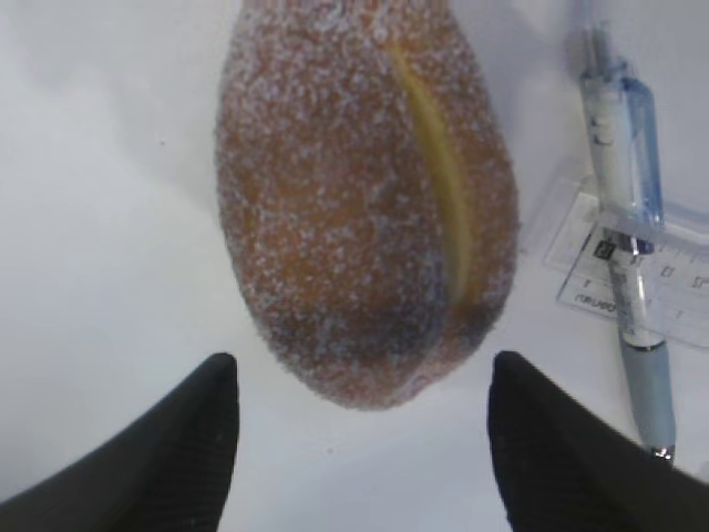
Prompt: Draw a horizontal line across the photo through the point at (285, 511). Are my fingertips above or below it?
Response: above

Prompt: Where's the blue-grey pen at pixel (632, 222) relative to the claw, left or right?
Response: right

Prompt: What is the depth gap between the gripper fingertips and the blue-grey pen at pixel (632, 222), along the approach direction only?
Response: around 4.8 cm

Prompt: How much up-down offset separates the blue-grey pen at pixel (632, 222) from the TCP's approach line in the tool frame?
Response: 2.4 cm up

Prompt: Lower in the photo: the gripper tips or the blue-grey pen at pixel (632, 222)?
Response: the gripper tips

